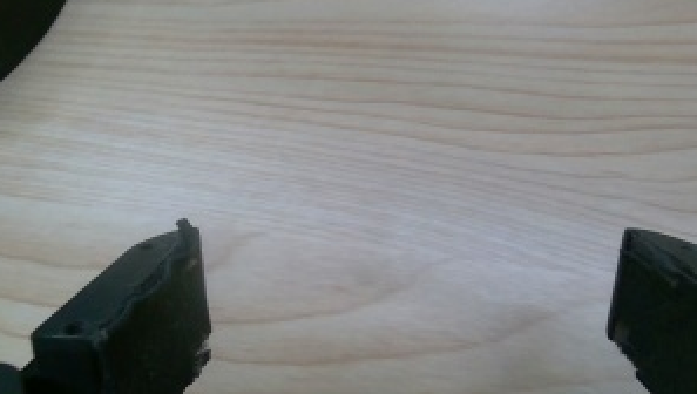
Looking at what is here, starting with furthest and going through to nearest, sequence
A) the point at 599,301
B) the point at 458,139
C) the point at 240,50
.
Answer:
the point at 240,50, the point at 458,139, the point at 599,301

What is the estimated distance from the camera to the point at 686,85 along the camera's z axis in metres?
0.146

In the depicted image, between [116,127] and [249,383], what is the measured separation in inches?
3.58

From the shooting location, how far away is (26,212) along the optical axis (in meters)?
0.158

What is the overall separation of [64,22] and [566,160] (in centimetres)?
17.2

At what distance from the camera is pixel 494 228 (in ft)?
0.454

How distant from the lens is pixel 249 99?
16.2 cm

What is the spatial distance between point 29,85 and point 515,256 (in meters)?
0.164

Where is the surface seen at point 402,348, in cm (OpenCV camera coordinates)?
(1.4, 4.0, 13.1)

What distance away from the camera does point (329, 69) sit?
0.163m

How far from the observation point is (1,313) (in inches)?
5.81

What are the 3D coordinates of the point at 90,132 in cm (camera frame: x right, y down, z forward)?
(-8.1, -2.0, 16.5)

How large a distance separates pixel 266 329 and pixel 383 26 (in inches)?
3.95

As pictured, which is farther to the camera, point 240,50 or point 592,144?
point 240,50

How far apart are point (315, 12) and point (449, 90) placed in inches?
2.05

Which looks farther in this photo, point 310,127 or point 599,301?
point 310,127

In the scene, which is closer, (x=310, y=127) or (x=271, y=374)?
(x=271, y=374)

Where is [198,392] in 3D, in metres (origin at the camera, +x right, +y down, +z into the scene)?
(-0.039, 0.052, 0.133)

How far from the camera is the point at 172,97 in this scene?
16.6cm

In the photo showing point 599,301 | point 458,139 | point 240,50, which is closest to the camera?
point 599,301

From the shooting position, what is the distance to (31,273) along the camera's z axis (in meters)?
0.151

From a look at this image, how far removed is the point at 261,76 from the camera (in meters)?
0.165

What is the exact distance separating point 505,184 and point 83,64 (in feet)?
0.466
